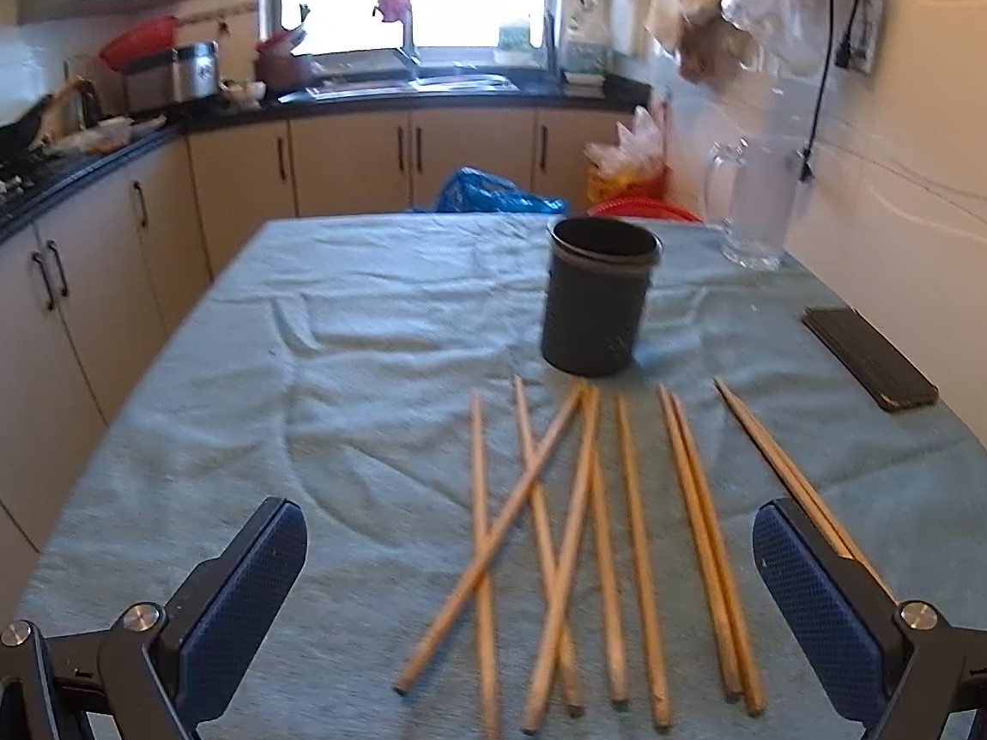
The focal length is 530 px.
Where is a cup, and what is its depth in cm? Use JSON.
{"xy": [604, 263], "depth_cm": 34.1}
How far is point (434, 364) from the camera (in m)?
0.395
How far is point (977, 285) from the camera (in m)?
0.448
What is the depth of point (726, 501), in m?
0.294
